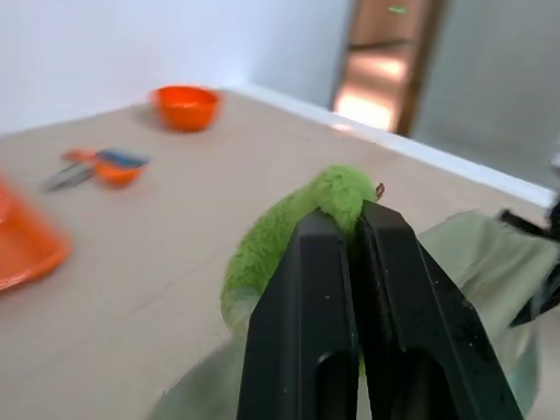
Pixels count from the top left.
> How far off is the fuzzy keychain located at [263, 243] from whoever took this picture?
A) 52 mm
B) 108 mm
B
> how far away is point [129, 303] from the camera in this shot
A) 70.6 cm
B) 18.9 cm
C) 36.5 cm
C
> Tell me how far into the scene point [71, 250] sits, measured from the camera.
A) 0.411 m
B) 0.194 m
A
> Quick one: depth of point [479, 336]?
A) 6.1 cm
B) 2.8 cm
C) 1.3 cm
A
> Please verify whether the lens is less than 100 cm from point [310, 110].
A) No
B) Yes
B
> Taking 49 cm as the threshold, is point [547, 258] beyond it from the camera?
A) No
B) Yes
A
